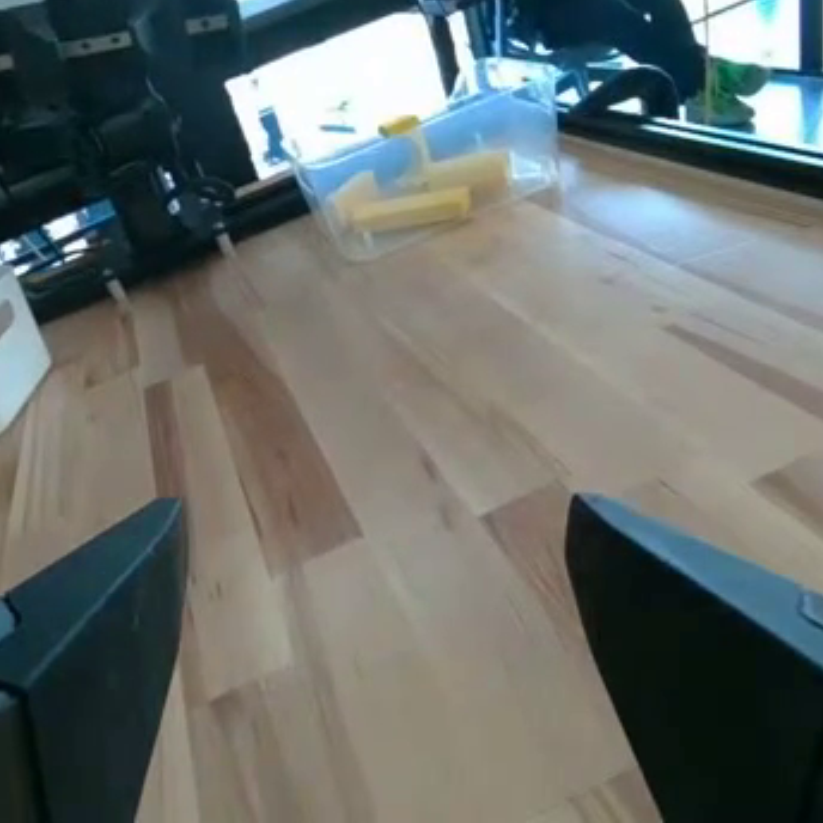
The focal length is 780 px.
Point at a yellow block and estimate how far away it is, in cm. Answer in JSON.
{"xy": [427, 209], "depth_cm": 58.4}
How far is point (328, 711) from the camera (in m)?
0.266
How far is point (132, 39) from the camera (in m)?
0.499
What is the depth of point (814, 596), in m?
0.072
